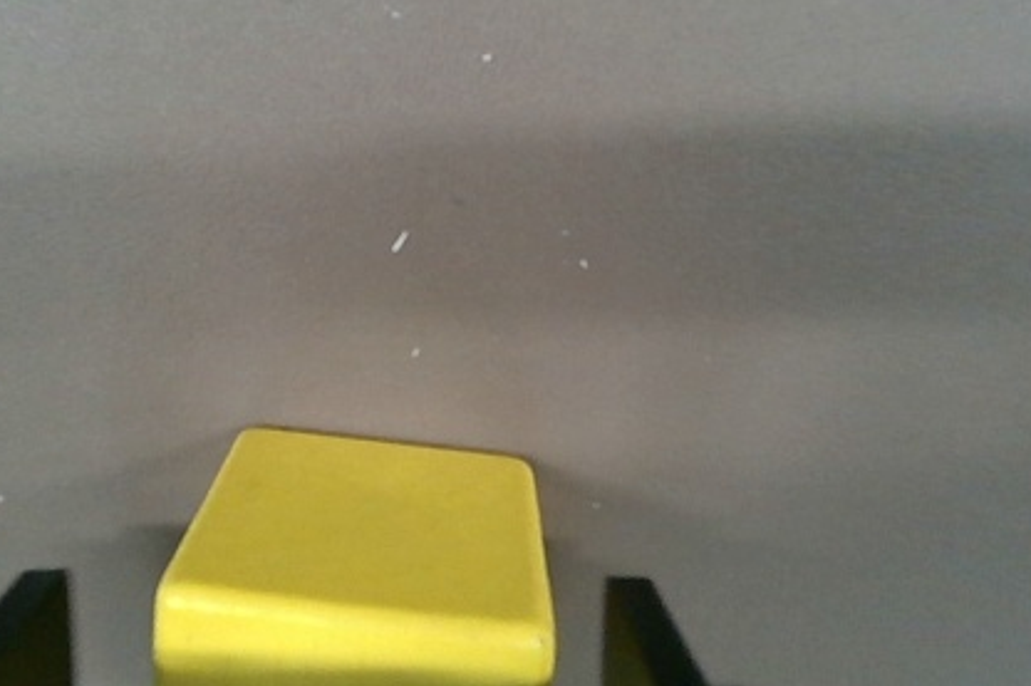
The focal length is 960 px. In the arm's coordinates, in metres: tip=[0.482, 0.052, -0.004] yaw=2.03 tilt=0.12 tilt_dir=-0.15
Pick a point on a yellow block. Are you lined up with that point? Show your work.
Yellow block: at (358, 605)
Spot straight below the gripper: (347, 605)
Gap right in the picture ≈ 0.007 m
Gap up in the picture ≈ 0.026 m
Picture right, in the arm's axes = (cos(yaw), sin(yaw)) = (cos(2.03), sin(2.03)) = (-0.443, 0.896)
Picture up, in the arm's axes = (-sin(yaw), cos(yaw)) = (-0.896, -0.443)
Move = gap right × picture right + gap up × picture up = 0.007 × (-0.443, 0.896) + 0.026 × (-0.896, -0.443) = (-0.026, -0.005) m
Goal = tip + move = (0.482, 0.052) + (-0.026, -0.005) = (0.456, 0.047) m
Length of the move = √((-0.026)² + (-0.005)²) = 0.026 m
Lined up (within 0.02 m)? 0.026 ≥ 0.02, so no
